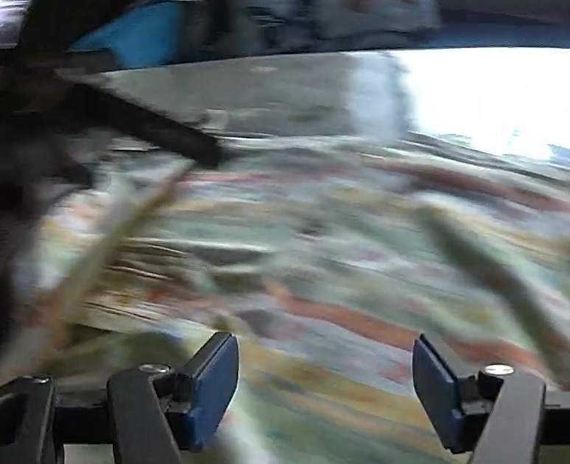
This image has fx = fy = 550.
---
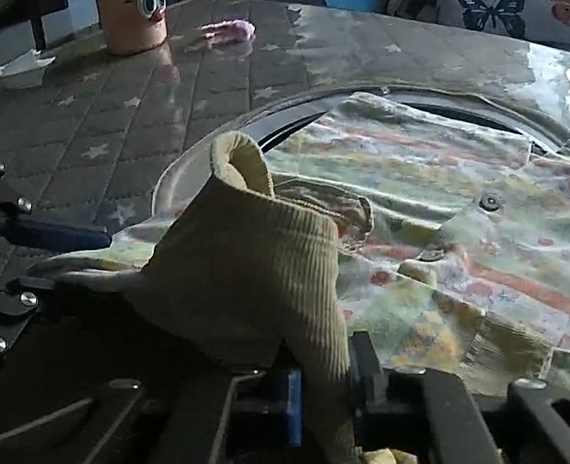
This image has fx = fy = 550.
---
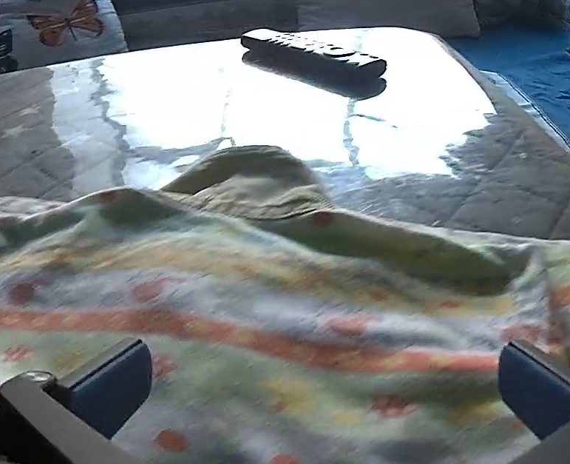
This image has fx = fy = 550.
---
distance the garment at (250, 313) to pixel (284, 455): 62 millimeters
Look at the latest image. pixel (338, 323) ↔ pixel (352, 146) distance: 186 millimeters
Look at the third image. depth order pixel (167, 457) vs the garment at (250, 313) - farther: The garment at (250, 313)
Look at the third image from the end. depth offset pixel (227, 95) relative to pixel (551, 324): 319 millimeters
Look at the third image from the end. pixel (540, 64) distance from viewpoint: 472 millimeters
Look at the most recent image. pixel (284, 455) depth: 160 millimeters
